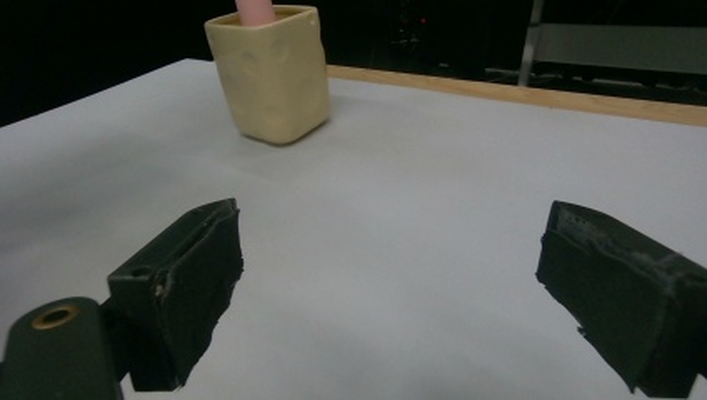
- I want the one farther from the camera, the spot at [602, 280] or the cup at [272, 70].
- The cup at [272, 70]
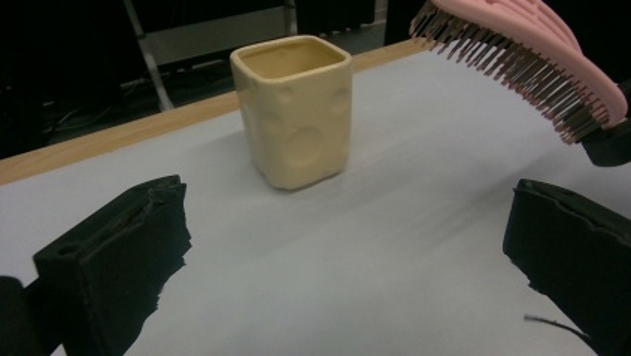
- I want the one farther from the camera, the spot at [303, 295] or the spot at [24, 246].
- The spot at [24, 246]
